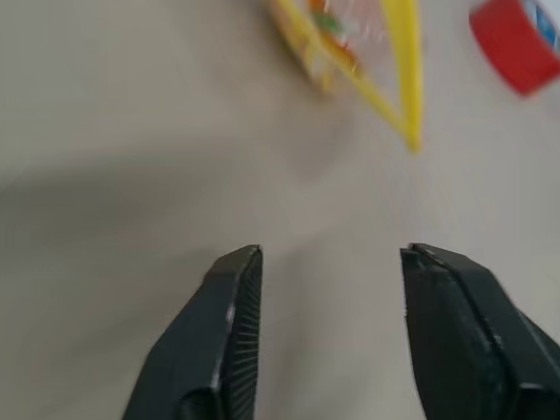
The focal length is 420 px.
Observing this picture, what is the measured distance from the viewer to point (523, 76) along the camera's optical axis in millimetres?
402

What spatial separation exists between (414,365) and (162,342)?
0.164 feet

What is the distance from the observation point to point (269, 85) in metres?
0.19

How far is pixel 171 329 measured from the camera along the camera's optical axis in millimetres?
66

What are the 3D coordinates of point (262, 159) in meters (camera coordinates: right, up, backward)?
(-0.007, 0.020, -0.163)

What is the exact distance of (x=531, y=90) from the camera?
41.4 centimetres

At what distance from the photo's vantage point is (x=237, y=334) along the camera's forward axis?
0.226ft

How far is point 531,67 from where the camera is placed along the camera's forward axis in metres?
0.40

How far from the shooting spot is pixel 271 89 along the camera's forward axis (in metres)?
0.19

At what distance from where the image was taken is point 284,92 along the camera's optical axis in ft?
0.62

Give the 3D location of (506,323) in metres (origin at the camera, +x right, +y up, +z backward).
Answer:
(0.034, -0.017, -0.060)

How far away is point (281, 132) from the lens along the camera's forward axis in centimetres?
17.7

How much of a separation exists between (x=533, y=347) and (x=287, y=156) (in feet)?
0.41

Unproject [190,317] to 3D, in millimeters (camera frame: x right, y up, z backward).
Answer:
(-15, -18, -68)
